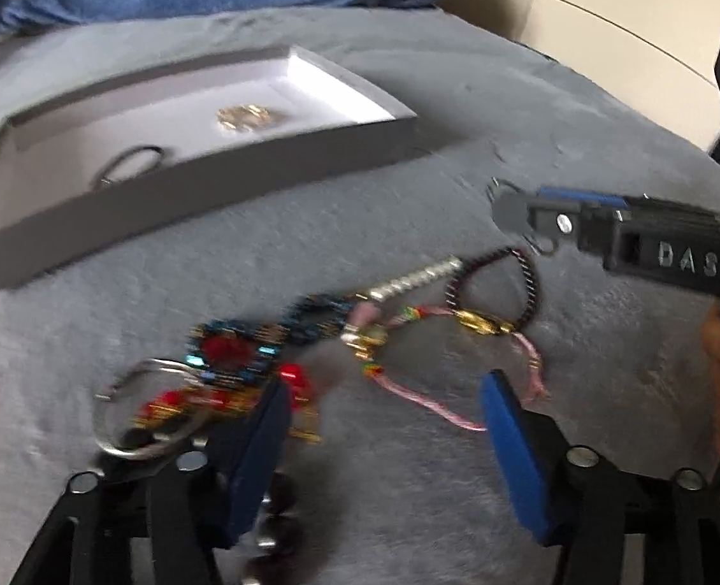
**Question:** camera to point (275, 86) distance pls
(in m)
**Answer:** 0.333 m

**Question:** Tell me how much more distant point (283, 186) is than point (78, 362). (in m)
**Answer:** 0.091 m

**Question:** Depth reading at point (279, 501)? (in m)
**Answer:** 0.110 m

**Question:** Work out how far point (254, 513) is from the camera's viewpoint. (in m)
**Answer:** 0.074 m

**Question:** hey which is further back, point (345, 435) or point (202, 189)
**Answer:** Point (202, 189)

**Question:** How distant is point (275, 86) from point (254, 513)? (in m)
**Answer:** 0.361 m

